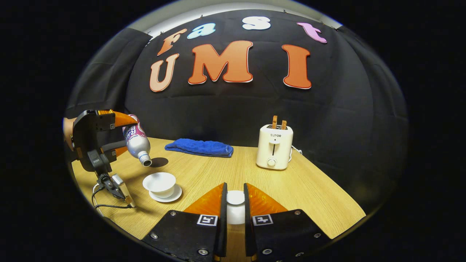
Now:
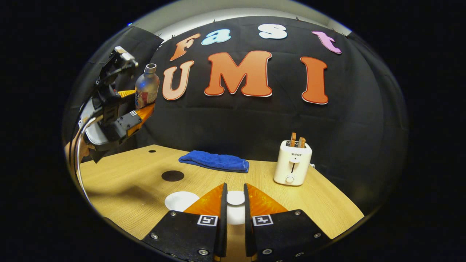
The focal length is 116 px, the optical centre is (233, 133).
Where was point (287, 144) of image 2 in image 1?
[268, 127]
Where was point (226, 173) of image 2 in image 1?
[209, 158]
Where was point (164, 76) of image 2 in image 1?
[151, 70]
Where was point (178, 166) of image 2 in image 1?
[164, 153]
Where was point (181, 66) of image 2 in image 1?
[167, 59]
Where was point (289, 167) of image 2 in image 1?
[270, 149]
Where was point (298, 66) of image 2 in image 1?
[280, 53]
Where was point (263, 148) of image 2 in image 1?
[246, 132]
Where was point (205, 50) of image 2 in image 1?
[190, 43]
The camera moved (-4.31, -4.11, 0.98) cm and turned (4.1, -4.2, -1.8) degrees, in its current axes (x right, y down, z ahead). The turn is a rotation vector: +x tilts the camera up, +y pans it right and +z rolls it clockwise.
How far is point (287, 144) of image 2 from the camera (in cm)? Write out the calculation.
Match in image 1: (268, 127)
Lens distortion: small
Corrected for the turn = (268, 127) rotated by (-4.1, 4.2, 1.8) degrees = (278, 137)
Parallax in x = 278 - 287 = -9 px, too small to triangulate
Depth by eye ≈ 44.8 cm
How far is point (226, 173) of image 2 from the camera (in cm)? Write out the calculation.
Match in image 1: (209, 158)
Lens distortion: too large to triangulate
Depth by eye ≈ 48.3 cm
